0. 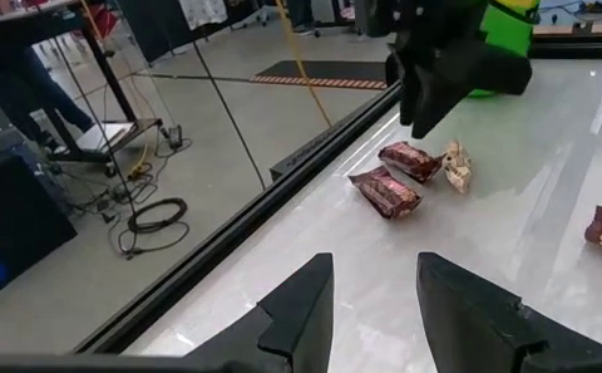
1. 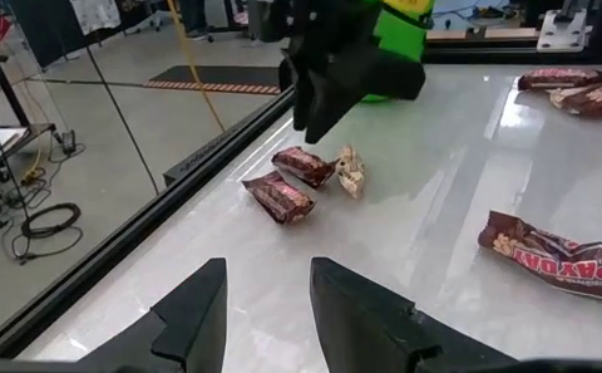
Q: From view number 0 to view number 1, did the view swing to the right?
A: Yes.
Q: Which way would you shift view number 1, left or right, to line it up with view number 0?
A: Right.
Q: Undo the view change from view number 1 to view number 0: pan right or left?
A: Right.
